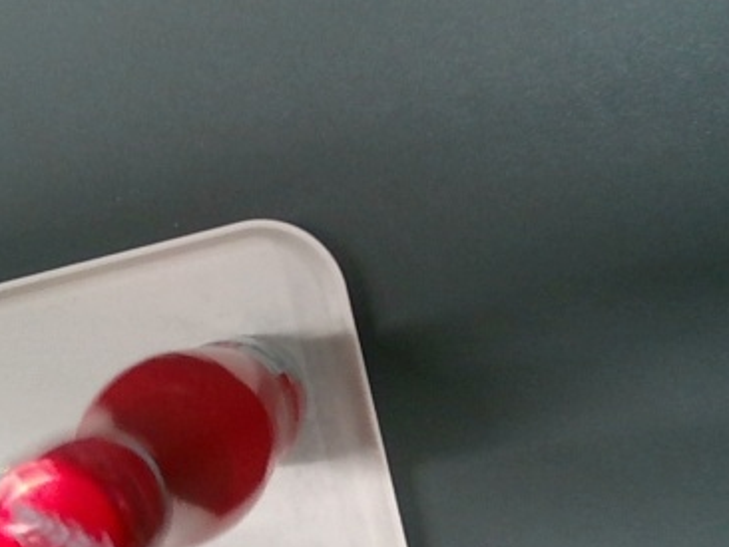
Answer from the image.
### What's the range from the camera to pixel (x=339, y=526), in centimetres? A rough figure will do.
30

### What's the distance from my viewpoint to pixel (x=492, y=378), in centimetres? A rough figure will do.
31

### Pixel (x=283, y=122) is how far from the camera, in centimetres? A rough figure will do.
31

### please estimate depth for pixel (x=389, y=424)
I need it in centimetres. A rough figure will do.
31

